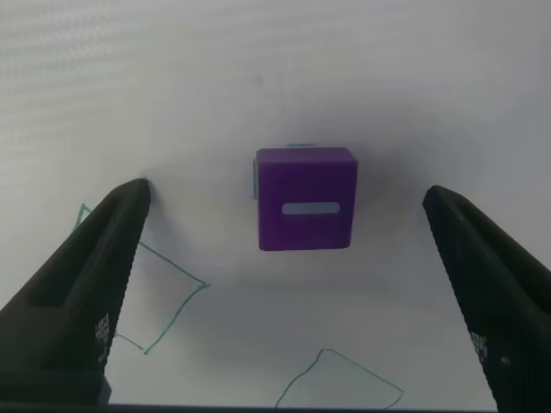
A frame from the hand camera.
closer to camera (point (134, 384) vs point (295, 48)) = point (295, 48)
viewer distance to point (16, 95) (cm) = 10.8
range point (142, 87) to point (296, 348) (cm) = 11.7
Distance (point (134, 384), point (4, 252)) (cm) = 7.7
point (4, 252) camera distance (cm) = 12.8
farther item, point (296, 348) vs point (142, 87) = point (296, 348)
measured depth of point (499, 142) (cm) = 12.8
